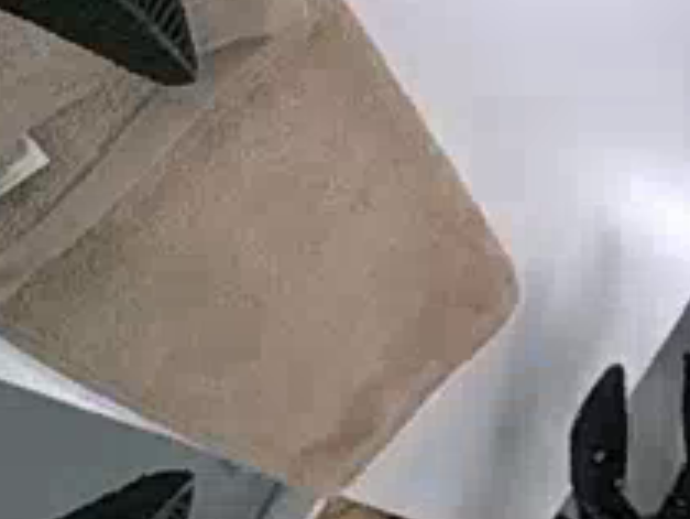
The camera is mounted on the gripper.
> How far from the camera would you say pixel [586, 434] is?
41.6 cm.
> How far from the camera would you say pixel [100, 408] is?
30.0 cm.
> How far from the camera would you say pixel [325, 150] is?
30.3 cm.
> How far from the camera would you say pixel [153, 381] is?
30.0 cm.
